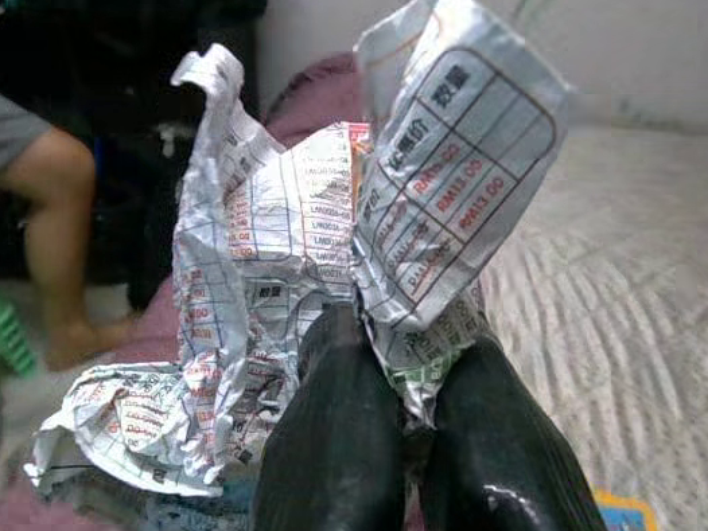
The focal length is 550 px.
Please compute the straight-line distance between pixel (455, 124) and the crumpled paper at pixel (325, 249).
5.0 cm
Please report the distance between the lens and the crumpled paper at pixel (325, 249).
10.6 cm
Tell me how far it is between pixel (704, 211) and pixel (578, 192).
21.4 cm
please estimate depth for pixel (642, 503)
47.3 cm
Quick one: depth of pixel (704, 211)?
97.0 cm
